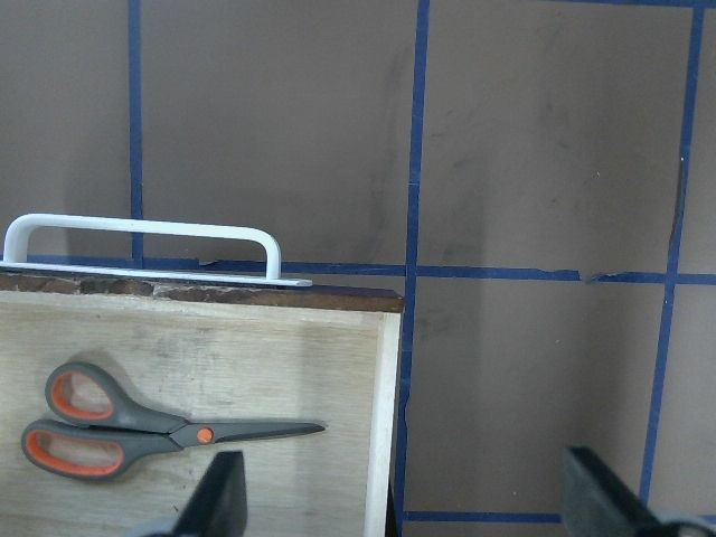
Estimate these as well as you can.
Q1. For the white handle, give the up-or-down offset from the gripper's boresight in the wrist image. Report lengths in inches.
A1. 2.6 inches up

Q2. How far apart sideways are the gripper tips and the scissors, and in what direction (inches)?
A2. 6.9 inches to the left

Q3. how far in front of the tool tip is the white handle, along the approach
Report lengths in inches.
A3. 6.4 inches

